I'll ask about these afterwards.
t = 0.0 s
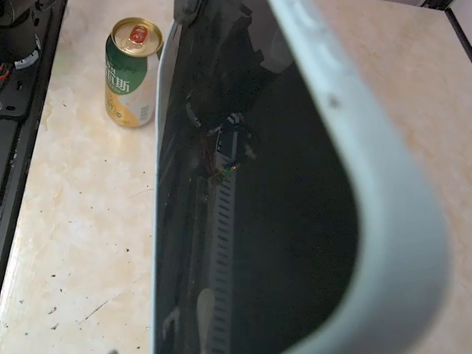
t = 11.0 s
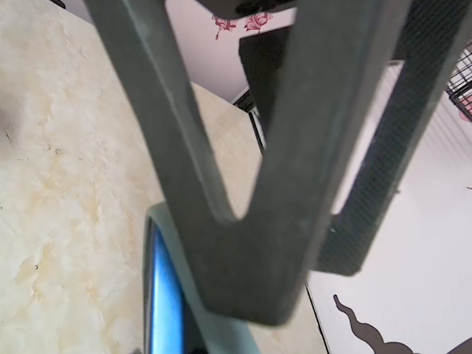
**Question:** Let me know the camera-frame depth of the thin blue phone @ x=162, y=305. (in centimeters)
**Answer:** I'd estimate 7.6 centimetres.

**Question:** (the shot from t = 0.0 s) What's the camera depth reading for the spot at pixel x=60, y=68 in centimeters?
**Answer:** 45.0 centimetres, roughly.

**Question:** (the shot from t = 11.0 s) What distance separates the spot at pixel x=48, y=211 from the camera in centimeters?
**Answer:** 36.5 centimetres.

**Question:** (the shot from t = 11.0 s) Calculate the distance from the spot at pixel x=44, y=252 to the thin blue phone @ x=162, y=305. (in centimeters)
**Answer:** Estimated: 32.1 centimetres.

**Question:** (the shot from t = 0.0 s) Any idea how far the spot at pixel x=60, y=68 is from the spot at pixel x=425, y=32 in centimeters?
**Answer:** My estimate is 65.1 centimetres.

